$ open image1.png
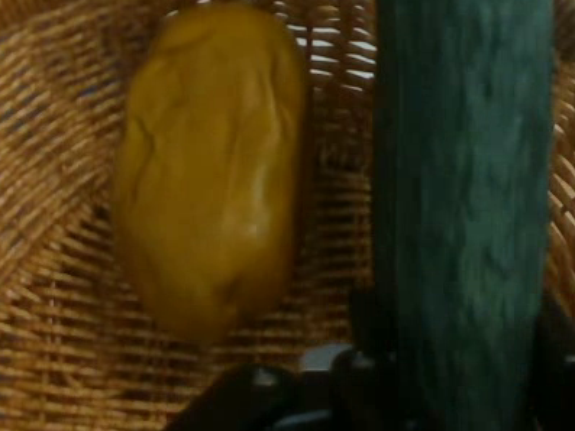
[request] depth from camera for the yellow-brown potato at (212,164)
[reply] around 21.6cm
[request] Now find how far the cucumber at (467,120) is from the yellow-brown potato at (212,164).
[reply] around 8.6cm
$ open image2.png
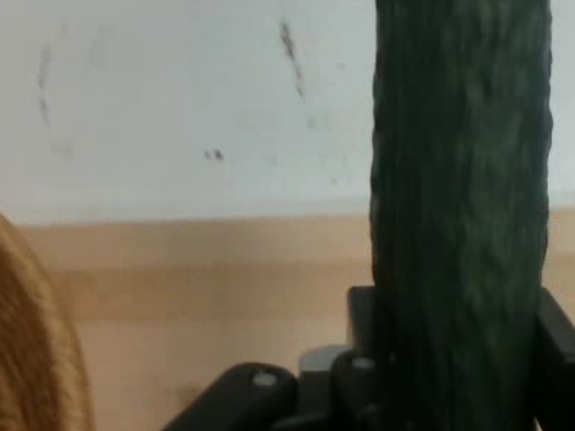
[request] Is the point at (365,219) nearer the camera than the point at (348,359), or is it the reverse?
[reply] the point at (348,359)
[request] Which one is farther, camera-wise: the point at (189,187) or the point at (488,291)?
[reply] the point at (189,187)
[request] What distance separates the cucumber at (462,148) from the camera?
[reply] around 14.7cm
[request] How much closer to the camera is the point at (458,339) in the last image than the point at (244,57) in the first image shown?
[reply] 7.6cm
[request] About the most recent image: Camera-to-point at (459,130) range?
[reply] around 14.6cm
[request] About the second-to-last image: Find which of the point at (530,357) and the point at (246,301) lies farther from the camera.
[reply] the point at (246,301)
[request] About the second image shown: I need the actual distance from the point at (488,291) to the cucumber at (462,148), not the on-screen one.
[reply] around 2.5cm
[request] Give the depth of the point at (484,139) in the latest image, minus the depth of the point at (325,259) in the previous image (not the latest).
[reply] -12.4cm
